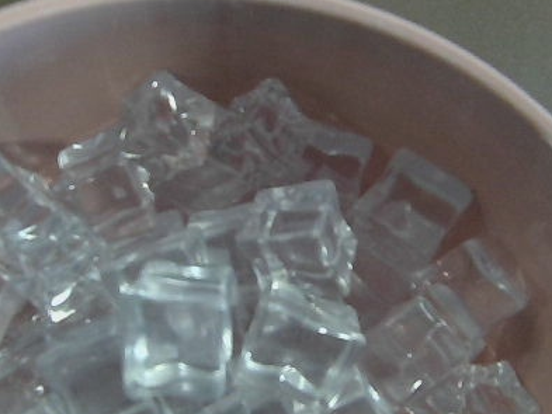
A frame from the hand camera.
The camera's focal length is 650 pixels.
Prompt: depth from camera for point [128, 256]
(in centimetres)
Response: 15.8 cm.

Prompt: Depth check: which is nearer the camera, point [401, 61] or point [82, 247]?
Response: Point [401, 61].

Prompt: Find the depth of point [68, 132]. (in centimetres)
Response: 16.4 cm.

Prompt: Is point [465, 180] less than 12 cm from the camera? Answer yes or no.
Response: No.

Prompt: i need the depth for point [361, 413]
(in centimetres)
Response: 16.5 cm.

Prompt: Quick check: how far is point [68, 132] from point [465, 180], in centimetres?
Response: 10.0 cm.

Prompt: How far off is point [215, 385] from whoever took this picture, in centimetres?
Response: 15.4 cm.

